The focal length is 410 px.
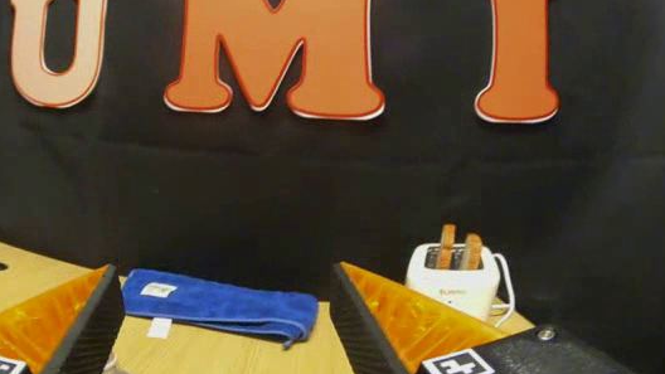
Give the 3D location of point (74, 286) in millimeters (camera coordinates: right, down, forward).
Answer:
(-84, 45, 117)

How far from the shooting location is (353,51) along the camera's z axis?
55.1cm

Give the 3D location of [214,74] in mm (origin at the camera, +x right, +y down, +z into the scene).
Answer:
(-174, -189, 560)

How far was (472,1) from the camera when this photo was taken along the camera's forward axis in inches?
21.30

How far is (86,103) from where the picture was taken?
581 millimetres

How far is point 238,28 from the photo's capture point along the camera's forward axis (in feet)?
1.797

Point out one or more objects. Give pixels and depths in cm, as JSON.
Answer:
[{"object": "white toaster", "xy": [456, 277], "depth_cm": 44.0}, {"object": "folded blue cloth", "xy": [219, 306], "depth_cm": 55.6}]

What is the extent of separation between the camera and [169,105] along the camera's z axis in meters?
0.574

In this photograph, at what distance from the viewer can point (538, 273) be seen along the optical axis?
610mm

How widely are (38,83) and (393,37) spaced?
0.639 metres

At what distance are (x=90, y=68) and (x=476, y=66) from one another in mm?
638

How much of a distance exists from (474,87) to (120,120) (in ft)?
1.853

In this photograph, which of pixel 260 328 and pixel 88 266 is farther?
pixel 88 266

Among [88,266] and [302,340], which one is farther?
[88,266]

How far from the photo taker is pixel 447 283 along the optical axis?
432 millimetres

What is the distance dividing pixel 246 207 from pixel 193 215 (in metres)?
0.089

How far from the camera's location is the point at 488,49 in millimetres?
551
